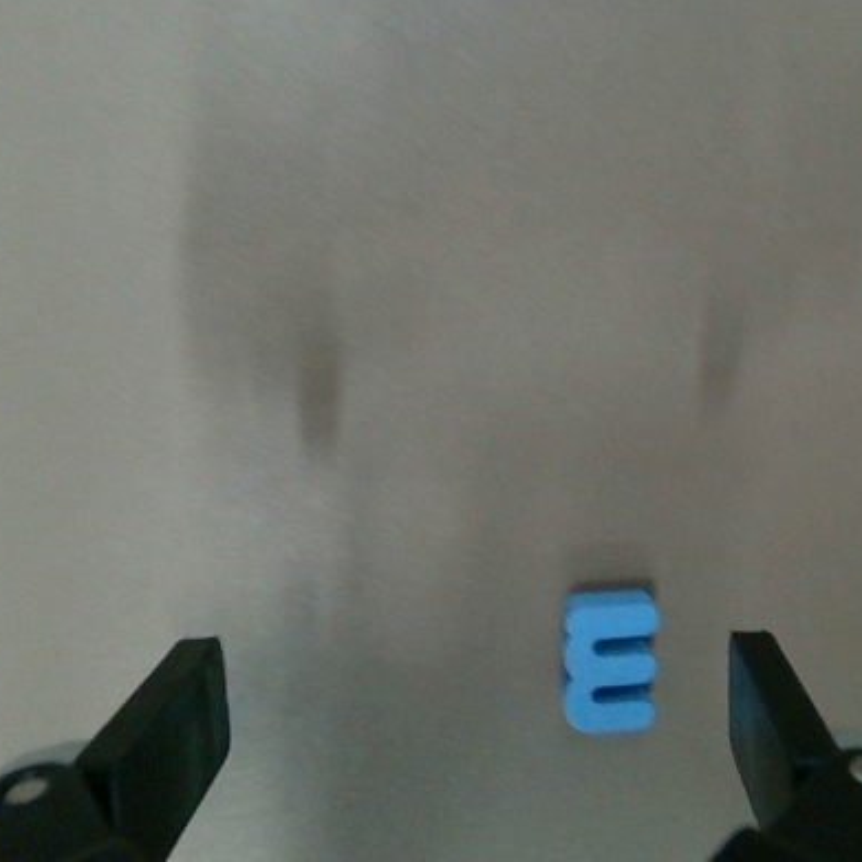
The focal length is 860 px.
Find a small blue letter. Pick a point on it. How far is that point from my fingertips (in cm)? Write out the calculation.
Where the fingertips would meet: at (480, 647), depth ≈ 16.4 cm
Small blue letter: at (609, 662), depth ≈ 21.3 cm
Forward = object depth − fingertip depth = 21.3 − 16.4 = 4.9 cm
Right of the fingertips ≈ 2.9 cm
Down from the fingertips ≈ 2.2 cm
Distance = √(forward² + right² + down²) = √(4.9² + 2.9² + 2.2²) = 6.1 cm
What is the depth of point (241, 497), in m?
0.204
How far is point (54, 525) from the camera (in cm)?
20.0
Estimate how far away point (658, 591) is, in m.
0.224
